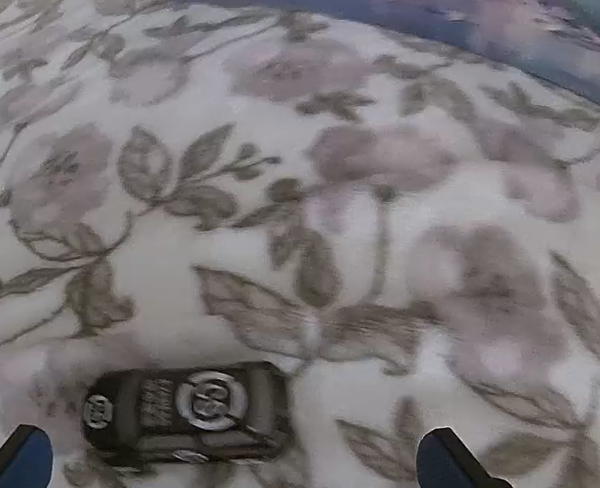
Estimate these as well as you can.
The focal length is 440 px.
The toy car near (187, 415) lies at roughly 12 centimeters from the camera.
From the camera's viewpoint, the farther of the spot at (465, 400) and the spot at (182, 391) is the spot at (465, 400).
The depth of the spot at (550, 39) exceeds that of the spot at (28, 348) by 6 centimeters.
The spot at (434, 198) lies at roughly 19 centimeters from the camera.
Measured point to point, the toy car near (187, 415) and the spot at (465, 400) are 10 centimeters apart.
